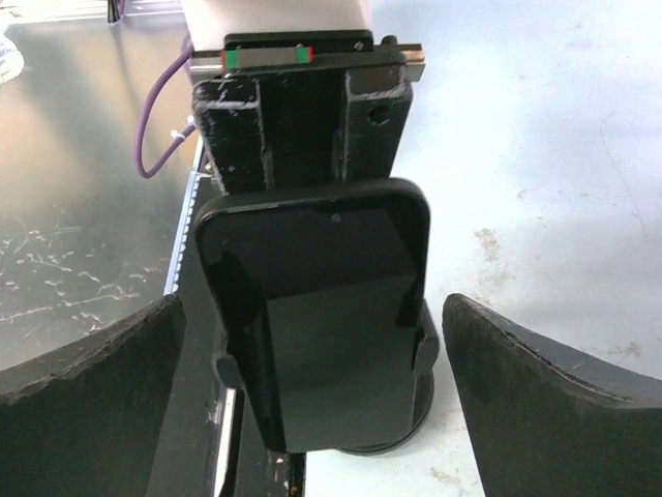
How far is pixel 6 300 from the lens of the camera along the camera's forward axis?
42.0 cm

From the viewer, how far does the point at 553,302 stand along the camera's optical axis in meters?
0.40

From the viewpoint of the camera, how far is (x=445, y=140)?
494 mm

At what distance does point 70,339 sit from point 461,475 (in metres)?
0.35

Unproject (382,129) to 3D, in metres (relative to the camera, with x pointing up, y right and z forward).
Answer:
(0.041, 0.017, 0.154)

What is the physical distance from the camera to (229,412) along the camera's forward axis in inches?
14.21

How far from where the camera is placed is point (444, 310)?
0.495 ft

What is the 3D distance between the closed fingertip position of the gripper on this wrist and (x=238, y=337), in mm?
30

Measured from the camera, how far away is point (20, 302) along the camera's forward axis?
41.8cm

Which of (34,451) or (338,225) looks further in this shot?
(338,225)

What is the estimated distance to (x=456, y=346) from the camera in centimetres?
13.4

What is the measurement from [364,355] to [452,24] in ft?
1.83

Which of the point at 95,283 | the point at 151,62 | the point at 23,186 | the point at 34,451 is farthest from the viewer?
the point at 151,62

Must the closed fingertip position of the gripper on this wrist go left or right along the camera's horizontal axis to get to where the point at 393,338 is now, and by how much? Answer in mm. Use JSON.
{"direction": "right", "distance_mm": 30}

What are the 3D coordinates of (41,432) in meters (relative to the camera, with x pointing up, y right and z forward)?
(-0.031, -0.048, 0.072)

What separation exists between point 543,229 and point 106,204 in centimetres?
45.1

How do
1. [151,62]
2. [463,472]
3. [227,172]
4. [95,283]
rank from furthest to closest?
[151,62] > [95,283] > [463,472] > [227,172]

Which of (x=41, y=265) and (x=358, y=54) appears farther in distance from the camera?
(x=41, y=265)

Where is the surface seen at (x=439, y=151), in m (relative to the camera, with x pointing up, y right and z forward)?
(0.105, 0.116, 0.487)

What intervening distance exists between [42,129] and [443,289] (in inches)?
20.15

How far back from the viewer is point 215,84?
0.14 metres

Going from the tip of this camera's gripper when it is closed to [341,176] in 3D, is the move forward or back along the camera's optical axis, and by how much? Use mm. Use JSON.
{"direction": "forward", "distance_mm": 22}

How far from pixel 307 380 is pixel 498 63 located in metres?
0.51

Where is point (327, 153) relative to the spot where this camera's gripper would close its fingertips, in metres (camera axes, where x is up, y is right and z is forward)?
(0.055, 0.005, 0.025)

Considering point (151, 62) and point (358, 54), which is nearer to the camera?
point (358, 54)

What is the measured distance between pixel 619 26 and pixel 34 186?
73.7 centimetres

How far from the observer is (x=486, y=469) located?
0.11 m
